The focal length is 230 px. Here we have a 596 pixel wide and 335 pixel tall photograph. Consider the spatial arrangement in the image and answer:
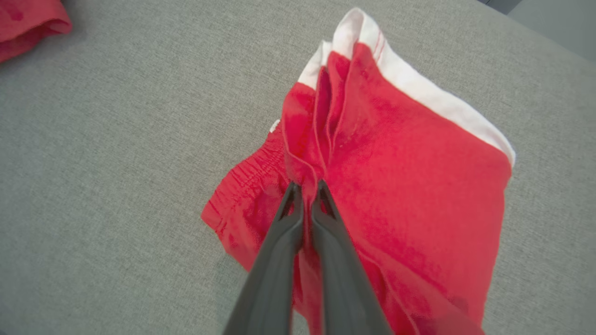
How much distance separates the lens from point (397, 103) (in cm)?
18.1

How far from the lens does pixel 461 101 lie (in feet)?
0.608

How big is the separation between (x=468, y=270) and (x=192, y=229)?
207 mm

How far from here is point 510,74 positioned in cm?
19.7

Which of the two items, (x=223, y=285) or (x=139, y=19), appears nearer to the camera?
(x=223, y=285)

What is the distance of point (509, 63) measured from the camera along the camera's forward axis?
19.9 centimetres

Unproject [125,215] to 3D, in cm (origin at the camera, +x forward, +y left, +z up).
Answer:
(17.3, 13.3, -3.8)

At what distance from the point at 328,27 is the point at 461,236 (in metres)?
0.199

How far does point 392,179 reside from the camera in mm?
171

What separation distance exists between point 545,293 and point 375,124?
0.608 ft

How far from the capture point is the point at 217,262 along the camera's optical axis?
16.8cm

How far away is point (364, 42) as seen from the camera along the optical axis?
0.601 feet

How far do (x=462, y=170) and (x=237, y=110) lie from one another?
18.1 centimetres

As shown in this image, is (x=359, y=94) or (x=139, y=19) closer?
(x=359, y=94)

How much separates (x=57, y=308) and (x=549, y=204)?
0.408 meters

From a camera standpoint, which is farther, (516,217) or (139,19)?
(139,19)

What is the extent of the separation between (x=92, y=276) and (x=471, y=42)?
1.237ft

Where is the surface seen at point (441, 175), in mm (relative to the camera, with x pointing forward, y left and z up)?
(173, -110, -7)

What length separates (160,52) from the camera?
0.190 m

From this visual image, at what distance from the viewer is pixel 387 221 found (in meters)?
0.165

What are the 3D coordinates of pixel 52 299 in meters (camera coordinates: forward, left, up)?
(0.175, 0.201, -0.110)
